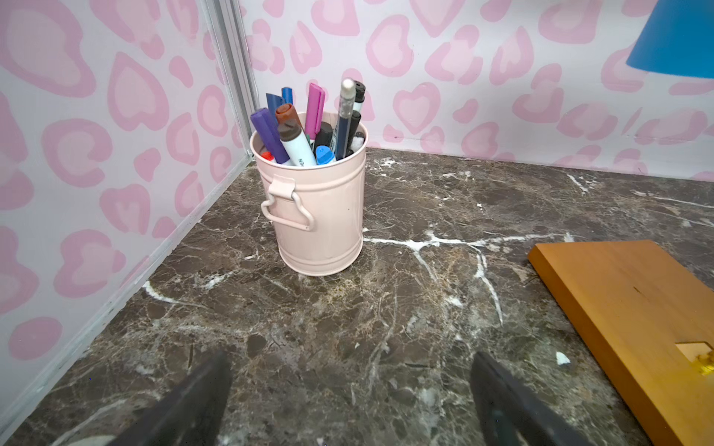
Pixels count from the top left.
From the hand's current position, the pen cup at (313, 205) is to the left.
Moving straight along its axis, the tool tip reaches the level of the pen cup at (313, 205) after 112 millimeters.
